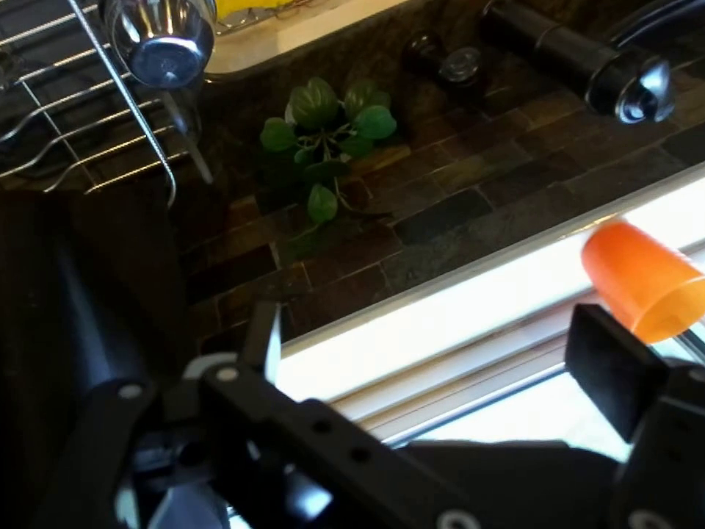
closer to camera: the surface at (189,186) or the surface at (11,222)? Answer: the surface at (11,222)
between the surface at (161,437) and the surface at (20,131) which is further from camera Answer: the surface at (20,131)
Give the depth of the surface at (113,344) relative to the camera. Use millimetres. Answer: 393 millimetres
